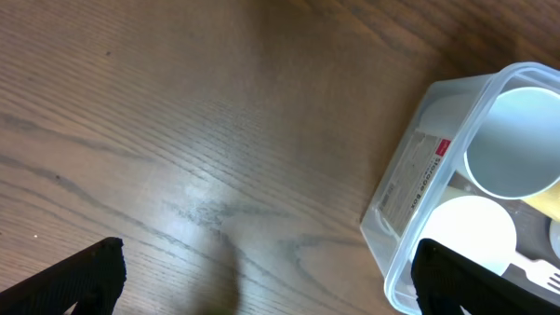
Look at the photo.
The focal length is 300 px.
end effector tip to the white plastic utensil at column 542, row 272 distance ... 37.3 cm.
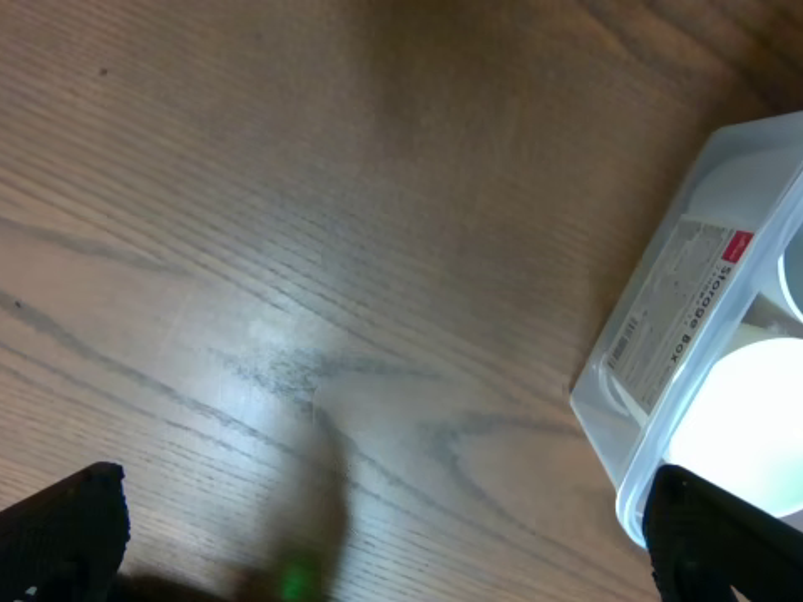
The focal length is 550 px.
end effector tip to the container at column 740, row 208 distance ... 19.2 cm.
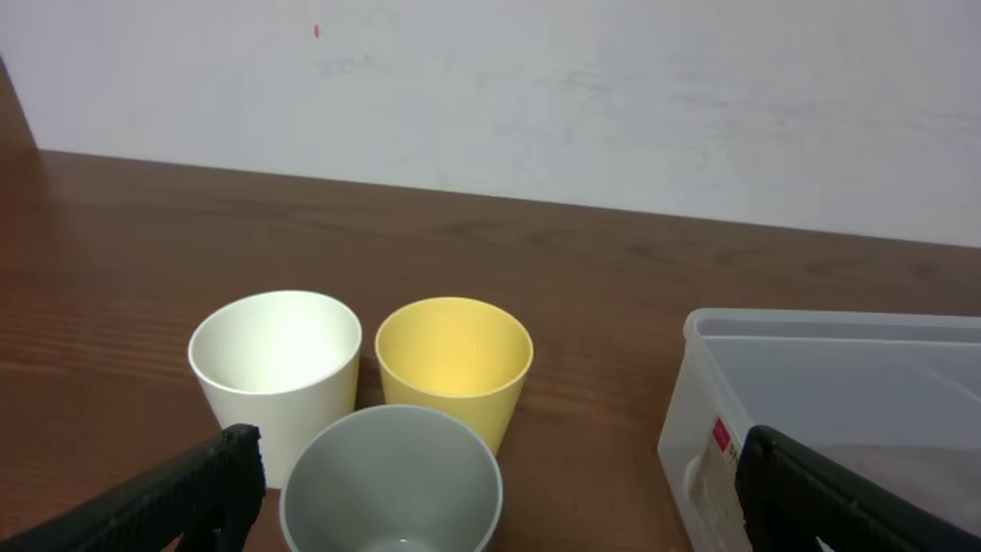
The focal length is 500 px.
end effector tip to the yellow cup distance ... 19.5 cm.
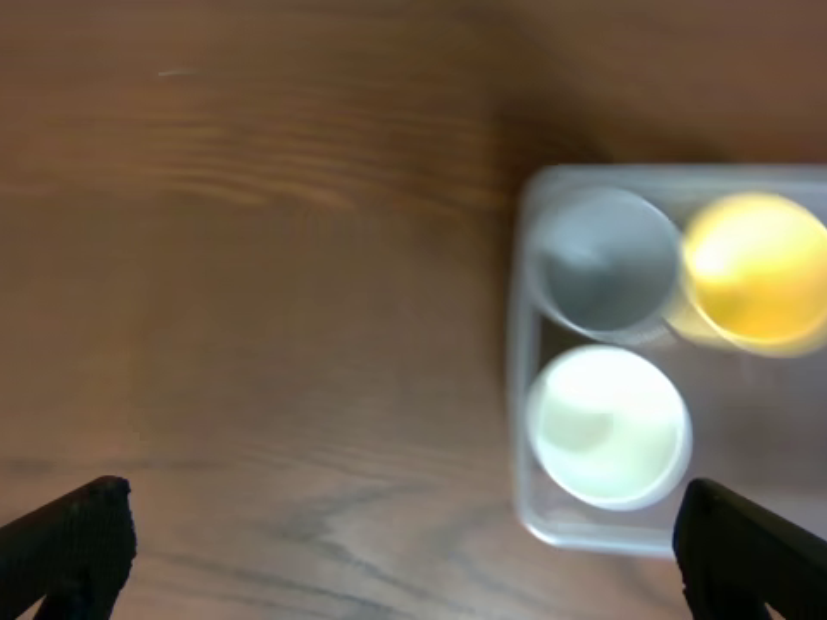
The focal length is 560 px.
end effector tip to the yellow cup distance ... 28.0 cm.
